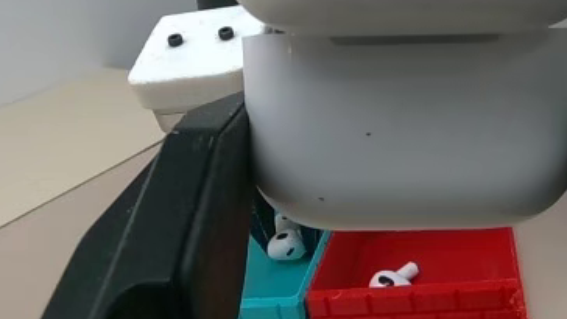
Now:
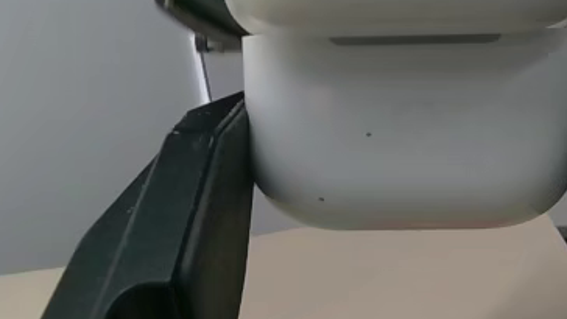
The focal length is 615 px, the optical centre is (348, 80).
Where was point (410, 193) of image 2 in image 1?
moved
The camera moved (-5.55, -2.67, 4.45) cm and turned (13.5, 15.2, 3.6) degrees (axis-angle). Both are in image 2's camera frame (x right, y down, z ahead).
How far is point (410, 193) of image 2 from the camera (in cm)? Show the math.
Same point in image 1: it moved, so can't triangulate
Depth by eye ≈ 8.8 cm
